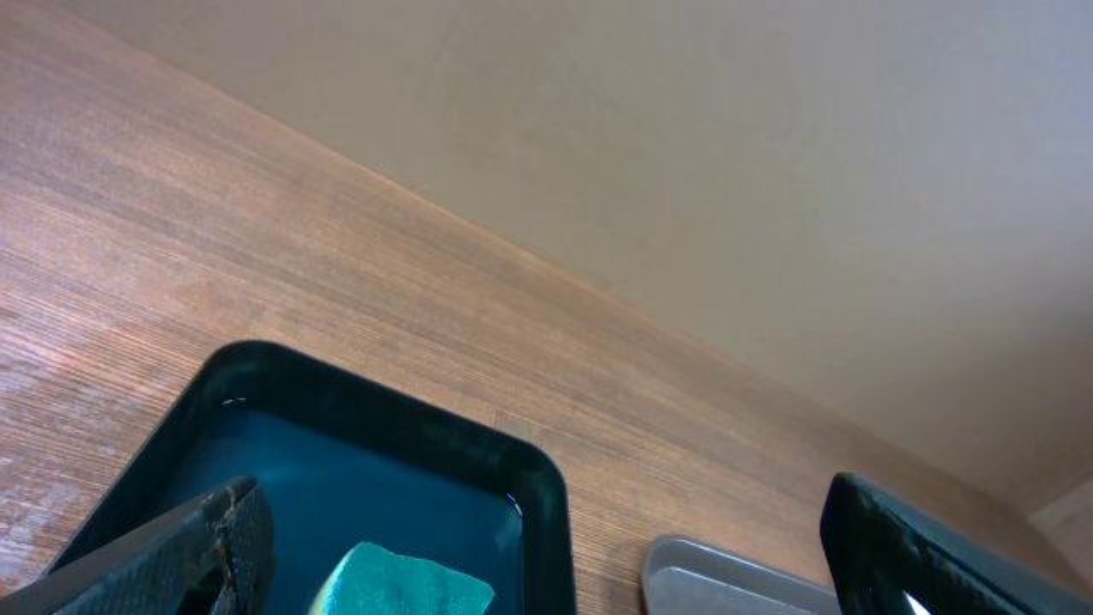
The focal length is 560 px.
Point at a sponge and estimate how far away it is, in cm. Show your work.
Position in the image: (381, 583)
Edges: (328, 579), (473, 579)
Span in the image = 473 - 328 = 145 px
True span: about 5.9 cm
Distance = focal length * true span / span in the image = 560 * 5.9 / 145 = 22.8 cm
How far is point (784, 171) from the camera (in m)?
0.583
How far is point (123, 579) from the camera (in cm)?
6.4
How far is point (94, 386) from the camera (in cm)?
24.9
